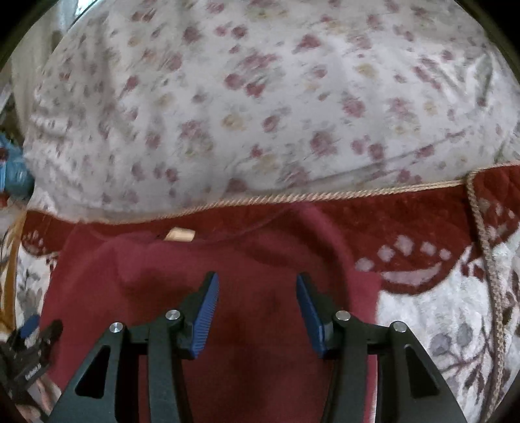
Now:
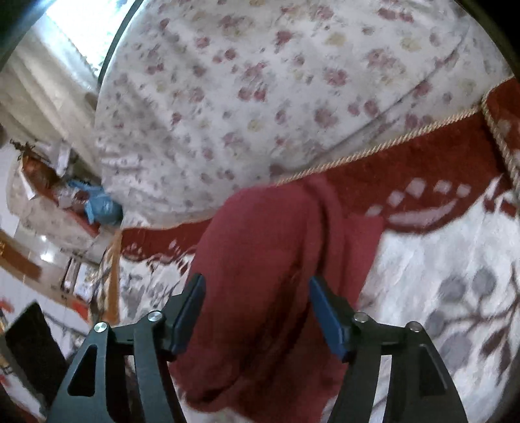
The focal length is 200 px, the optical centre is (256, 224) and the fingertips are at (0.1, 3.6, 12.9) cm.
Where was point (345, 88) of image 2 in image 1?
[358, 122]
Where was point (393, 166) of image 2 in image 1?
[378, 216]
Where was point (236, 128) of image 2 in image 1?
[205, 118]
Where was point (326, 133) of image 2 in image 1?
[318, 161]
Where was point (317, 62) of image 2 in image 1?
[339, 83]
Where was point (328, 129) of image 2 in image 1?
[321, 157]
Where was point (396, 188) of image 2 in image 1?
[384, 242]
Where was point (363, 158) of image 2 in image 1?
[345, 199]
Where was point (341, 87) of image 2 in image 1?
[354, 118]
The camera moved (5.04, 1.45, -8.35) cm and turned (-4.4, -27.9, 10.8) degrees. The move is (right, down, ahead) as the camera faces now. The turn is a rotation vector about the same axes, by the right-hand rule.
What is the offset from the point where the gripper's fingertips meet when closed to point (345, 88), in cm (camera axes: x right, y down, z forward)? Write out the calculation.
Same point in image 1: (358, 122)
Lens distortion: large, but it has little effect on this depth
With the camera's turn undone = (358, 122) rotated by (4.4, 27.9, -10.8) degrees = (511, 0)
Parallax in x = 511 - 345 = 166 px
Pixels from centre = 511 - 256 = 255 px
Depth = (focal length * move right - pixels from centre * move ahead) / parallax = (200 * 5.04 - 255 * (-8.35)) / 166 = (1008 - (-2129.25)) / 166 = 3137.25 / 166 = 18.9 cm
Right of the camera: about 11.1 cm
Down from the camera: about -16.9 cm
Offset = (right, down, depth) - fingertips = (11.1, -16.9, 18.9) - (0.1, 3.6, 12.9) = (11.0, -20.5, 6.0) cm
Between the fingers? no
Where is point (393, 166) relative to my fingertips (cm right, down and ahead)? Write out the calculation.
Same point in image 1: (378, 216)
Lens distortion: large, but it has little effect on this depth
With the camera's turn undone = (378, 216) rotated by (4.4, 27.9, -10.8) degrees = (586, 138)
Parallax in x = 586 - 393 = 193 px
Pixels from centre = 586 - 256 = 330 px
Depth = (focal length * move right - pixels from centre * move ahead) / parallax = (200 * 5.04 - 330 * (-8.35)) / 193 = (1008 - (-2755.5)) / 193 = 3763.5 / 193 = 19.5 cm
Right of the camera: about 16.6 cm
Down from the camera: about -7.1 cm
Offset = (right, down, depth) - fingertips = (16.6, -7.1, 19.5) - (0.1, 3.6, 12.9) = (16.5, -10.7, 6.6) cm
Between the fingers? no
